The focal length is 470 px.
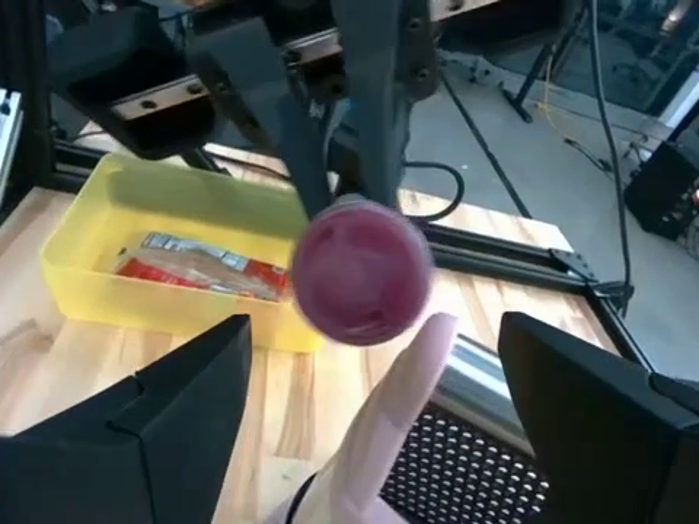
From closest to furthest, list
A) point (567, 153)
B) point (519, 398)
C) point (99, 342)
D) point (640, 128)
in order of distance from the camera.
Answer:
point (519, 398) < point (99, 342) < point (567, 153) < point (640, 128)

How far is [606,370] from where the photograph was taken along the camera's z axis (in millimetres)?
76

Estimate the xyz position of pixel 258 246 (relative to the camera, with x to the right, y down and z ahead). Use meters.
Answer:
(-0.106, -0.018, 0.548)

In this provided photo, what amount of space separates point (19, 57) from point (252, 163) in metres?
0.315

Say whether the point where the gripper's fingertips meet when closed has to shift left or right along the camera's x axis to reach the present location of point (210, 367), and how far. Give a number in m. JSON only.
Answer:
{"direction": "left", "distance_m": 0.033}

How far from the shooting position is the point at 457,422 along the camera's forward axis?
0.494ft

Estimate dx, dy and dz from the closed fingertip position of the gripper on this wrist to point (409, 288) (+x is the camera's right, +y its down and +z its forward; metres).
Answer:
(0.005, -0.012, 0.001)

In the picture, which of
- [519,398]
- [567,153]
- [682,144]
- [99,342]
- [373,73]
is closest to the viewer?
[519,398]

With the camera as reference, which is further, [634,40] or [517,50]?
[634,40]

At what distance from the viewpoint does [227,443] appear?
9.0cm

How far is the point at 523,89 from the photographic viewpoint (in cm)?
471.2

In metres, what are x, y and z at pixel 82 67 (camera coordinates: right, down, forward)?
(-0.091, -0.066, 0.158)

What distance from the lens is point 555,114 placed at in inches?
187.99

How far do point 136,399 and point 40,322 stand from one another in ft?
1.310

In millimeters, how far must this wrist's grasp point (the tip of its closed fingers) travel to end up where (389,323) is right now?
4

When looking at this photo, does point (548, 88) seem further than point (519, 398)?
Yes

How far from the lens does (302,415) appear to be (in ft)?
1.325

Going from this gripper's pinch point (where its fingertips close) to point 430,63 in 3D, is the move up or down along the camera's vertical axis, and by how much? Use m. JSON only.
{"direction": "up", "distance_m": 0.090}

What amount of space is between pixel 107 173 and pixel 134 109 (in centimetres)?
34.8

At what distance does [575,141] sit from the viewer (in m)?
4.398

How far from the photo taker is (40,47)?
16.77 inches

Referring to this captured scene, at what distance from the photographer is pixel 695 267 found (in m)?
3.122

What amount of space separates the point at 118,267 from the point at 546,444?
0.442 m

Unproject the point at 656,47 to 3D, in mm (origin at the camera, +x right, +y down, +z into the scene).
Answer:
(2811, -1970, 4326)

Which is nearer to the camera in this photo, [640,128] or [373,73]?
[373,73]

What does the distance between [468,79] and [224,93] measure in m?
5.301

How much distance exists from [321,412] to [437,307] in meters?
0.216
